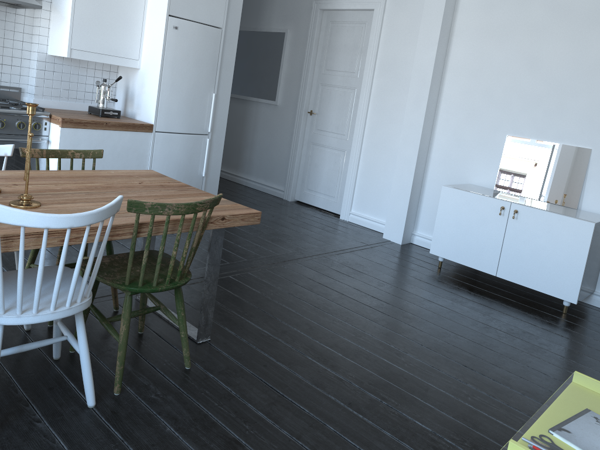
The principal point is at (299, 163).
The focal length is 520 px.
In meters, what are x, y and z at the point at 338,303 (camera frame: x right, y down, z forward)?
(0.25, 0.93, 3.41)

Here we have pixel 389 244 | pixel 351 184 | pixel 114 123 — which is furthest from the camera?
pixel 351 184

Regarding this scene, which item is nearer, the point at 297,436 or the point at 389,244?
the point at 297,436

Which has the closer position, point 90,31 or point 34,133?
point 34,133

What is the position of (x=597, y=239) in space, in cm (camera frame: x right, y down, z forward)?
(443, 114, 769)

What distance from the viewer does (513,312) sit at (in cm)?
374

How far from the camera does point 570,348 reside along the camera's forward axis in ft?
10.7

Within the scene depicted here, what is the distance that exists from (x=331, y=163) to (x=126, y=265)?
396 centimetres

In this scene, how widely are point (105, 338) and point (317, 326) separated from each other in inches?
46.2

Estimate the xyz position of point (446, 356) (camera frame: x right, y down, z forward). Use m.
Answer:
(0.82, 1.08, 2.89)

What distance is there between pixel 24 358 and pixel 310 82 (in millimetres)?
4608

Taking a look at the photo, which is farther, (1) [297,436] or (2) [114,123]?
(2) [114,123]

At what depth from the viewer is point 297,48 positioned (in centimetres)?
638

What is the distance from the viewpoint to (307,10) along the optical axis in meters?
6.27

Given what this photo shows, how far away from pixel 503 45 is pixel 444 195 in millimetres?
1490

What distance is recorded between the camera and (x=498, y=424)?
2.31 meters

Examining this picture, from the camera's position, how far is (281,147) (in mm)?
6559

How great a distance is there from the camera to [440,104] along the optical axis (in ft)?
16.7

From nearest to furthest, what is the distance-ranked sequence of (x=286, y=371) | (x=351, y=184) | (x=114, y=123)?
(x=286, y=371)
(x=114, y=123)
(x=351, y=184)

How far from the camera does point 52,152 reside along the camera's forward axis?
2850 millimetres

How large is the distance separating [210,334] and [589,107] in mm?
3484

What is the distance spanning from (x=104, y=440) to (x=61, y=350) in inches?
26.4

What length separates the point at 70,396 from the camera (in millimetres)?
2052
